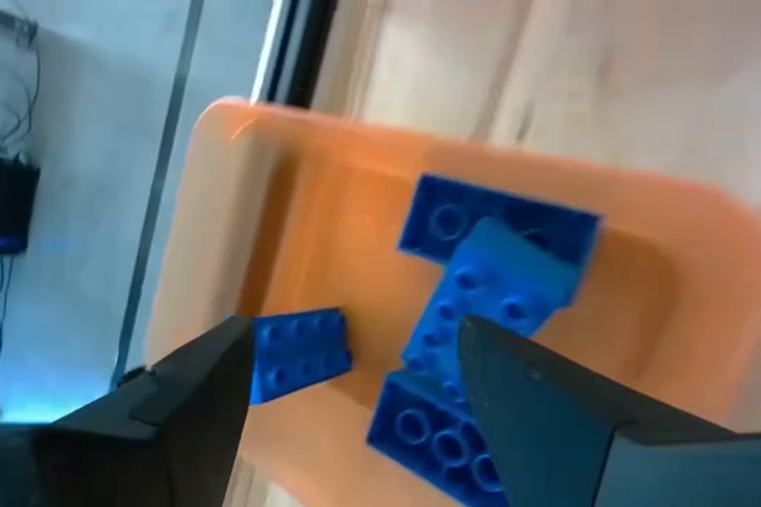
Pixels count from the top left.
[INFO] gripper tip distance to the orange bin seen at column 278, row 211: 14.0 cm
